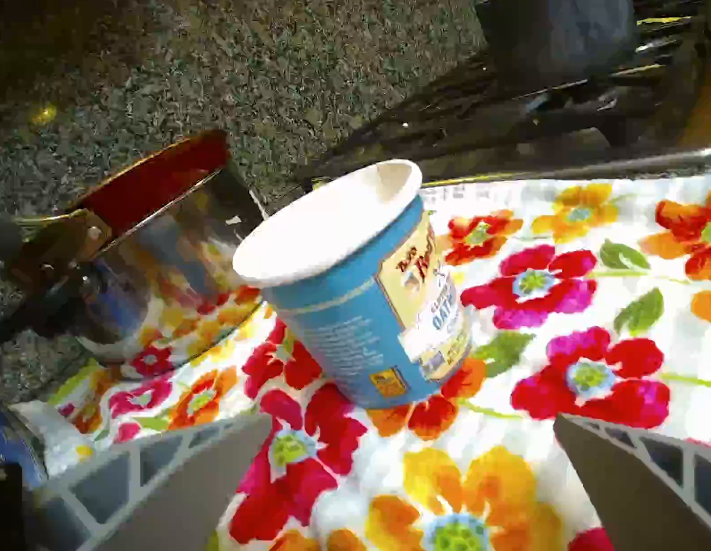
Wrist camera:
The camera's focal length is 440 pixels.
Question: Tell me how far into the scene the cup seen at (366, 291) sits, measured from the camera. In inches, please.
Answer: 6.1 in

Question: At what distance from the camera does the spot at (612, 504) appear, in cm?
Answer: 7.7 cm

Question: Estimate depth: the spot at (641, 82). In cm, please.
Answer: 31.2 cm

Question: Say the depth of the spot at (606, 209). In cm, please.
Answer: 22.8 cm

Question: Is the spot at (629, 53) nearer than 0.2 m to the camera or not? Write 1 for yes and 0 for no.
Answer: 0

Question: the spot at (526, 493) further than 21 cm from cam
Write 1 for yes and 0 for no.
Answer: 0

